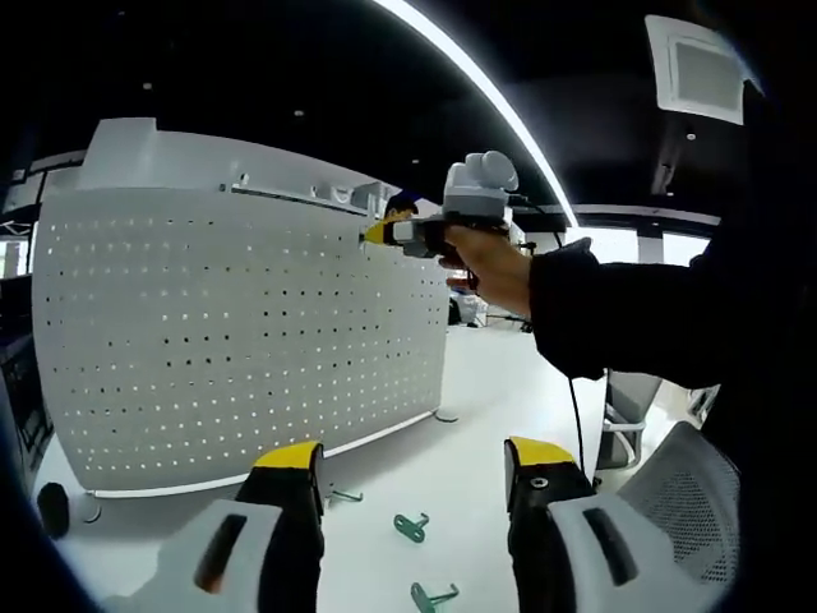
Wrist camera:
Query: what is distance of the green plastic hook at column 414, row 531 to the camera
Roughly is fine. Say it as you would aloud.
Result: Nine inches.
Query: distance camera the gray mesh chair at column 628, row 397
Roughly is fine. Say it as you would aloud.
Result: Thirty-five inches.
